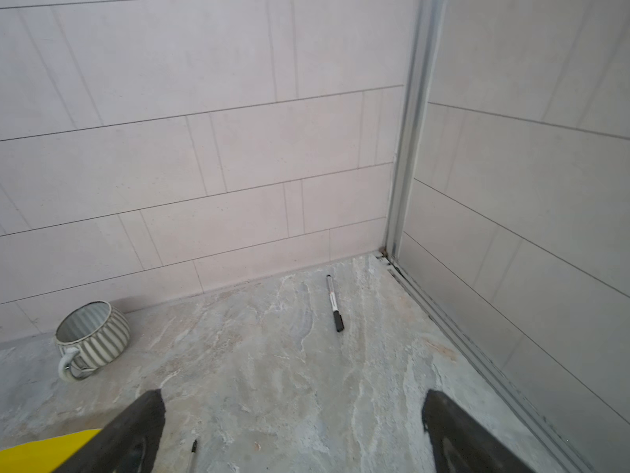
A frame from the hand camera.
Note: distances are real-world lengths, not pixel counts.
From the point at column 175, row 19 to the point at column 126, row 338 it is 463 mm.
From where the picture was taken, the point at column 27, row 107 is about 326 mm away.
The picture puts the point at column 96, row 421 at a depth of 345 mm.
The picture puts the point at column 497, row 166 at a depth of 387 mm.
